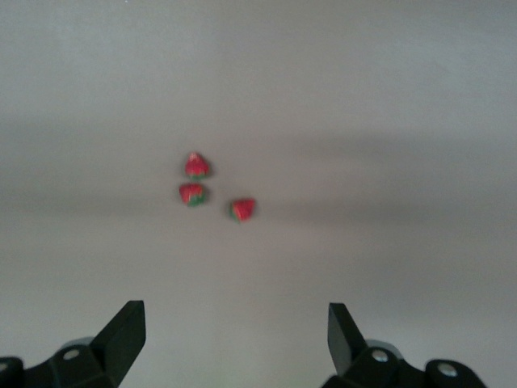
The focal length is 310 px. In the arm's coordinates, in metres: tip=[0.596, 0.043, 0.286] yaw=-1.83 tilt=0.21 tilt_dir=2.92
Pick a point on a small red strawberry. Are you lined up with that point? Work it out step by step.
Small red strawberry: pixel (241, 209)
Spot straight below the gripper: (248, 172)
Error right in the image ≈ -0.011 m
Error up in the image ≈ -0.047 m
Image right, in the arm's axes = (cos(yaw), sin(yaw)) = (cos(-1.83), sin(-1.83)) = (-0.256, -0.967)
Image up, in the arm's axes = (-sin(yaw), cos(yaw)) = (0.967, -0.256)
Move = error right × image right + error up × image up = -0.011 × (-0.256, -0.967) + (-0.047) × (0.967, -0.256) = (-0.043, 0.023) m
Goal = tip + move = (0.596, 0.043) + (-0.043, 0.023) = (0.553, 0.066) m
Length of the move = √((-0.043)² + 0.023²) = 0.049 m
Lined up (within 0.02 m)? 0.049 ≥ 0.02, so no
